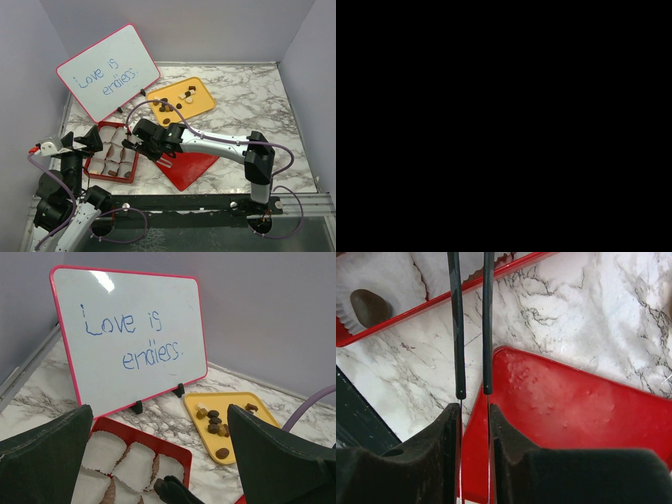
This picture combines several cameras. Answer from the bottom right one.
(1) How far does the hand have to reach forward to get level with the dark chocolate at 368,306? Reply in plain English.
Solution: 9.0 centimetres ahead.
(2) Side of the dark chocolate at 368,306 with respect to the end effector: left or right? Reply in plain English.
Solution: That's left.
